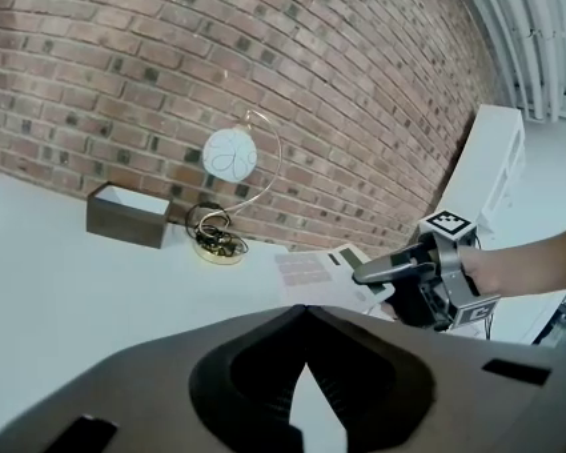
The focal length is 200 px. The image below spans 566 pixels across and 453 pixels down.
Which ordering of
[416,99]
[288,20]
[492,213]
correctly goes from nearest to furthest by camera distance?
1. [288,20]
2. [416,99]
3. [492,213]

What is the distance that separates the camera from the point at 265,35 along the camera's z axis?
434 millimetres

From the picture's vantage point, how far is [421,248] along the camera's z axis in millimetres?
230

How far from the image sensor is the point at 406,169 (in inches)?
33.95

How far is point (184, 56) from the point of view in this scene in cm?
40.7

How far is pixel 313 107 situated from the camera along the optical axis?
0.587 metres

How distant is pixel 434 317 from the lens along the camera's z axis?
204mm

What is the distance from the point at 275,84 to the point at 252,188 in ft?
1.108

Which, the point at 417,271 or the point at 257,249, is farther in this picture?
the point at 257,249

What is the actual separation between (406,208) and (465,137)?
0.688 metres

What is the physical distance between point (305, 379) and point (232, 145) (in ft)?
1.665

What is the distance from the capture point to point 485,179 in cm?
75.9

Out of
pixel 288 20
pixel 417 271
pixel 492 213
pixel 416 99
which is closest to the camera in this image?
pixel 417 271

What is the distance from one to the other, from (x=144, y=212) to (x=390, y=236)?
1.149m

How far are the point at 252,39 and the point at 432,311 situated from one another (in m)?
0.734

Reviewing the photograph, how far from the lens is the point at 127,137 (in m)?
0.461

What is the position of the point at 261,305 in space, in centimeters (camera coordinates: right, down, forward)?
(-5.3, 19.2, 47.6)

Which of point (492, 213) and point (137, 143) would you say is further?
point (492, 213)

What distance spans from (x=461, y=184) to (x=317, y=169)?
3.012 ft

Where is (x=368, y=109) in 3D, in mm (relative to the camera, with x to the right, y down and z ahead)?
(320, -444, 646)

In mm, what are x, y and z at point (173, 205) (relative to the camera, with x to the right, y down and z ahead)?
(-346, -60, 600)

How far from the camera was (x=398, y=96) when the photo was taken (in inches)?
25.72

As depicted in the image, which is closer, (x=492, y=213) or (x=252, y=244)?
(x=252, y=244)
